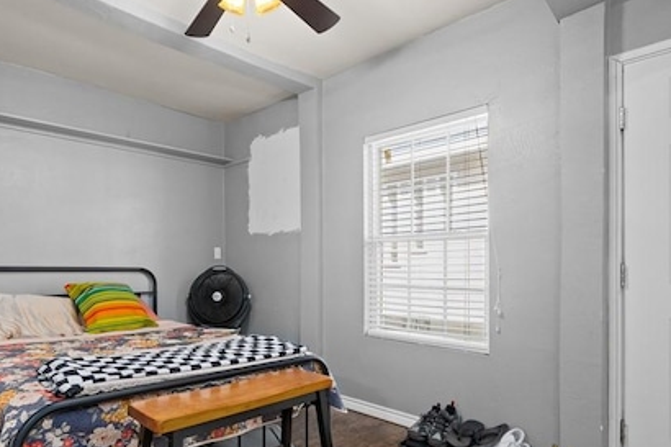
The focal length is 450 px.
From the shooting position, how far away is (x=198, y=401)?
1431 mm

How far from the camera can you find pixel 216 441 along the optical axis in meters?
1.89

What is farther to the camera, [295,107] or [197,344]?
[295,107]

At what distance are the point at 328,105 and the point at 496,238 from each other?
1661 millimetres

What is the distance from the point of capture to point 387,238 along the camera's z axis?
326 centimetres

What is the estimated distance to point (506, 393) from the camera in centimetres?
263

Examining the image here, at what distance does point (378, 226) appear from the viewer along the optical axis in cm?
333

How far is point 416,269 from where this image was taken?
3.12 m

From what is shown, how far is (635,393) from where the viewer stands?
2.29 metres

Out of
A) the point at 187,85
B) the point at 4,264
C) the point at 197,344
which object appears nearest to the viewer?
the point at 197,344

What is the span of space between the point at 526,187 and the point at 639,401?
3.84 ft

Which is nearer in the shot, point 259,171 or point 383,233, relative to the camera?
point 383,233

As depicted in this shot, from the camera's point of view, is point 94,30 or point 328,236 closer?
point 94,30

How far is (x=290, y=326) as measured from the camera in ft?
12.5

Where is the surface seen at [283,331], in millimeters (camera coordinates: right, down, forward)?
(-466, 955, 3841)

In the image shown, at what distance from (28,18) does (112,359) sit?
216cm

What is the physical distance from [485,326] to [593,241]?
2.45 feet

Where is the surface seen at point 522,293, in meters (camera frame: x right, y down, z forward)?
(1.01, 0.40, 2.64)

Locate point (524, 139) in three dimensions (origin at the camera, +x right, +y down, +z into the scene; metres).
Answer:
(1.00, -0.44, 2.70)

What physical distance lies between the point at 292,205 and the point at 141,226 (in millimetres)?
1362

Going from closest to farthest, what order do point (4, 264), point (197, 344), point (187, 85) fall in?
1. point (197, 344)
2. point (4, 264)
3. point (187, 85)

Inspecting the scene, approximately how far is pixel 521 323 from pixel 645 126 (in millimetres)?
1091

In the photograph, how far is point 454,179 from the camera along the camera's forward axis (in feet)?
9.82
